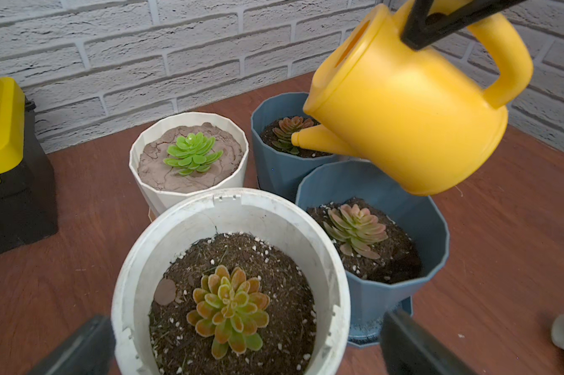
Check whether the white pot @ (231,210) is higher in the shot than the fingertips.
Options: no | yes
yes
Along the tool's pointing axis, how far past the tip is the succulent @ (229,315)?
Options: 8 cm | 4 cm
8 cm
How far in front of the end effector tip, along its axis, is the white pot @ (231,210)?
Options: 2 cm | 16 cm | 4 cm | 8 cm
16 cm
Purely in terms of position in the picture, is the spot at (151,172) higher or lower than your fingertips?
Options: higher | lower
higher
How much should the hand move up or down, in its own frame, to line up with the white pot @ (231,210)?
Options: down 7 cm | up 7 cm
down 7 cm
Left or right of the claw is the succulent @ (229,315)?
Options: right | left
left
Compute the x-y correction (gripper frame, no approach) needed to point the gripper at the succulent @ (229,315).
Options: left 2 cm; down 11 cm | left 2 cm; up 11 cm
left 2 cm; down 11 cm
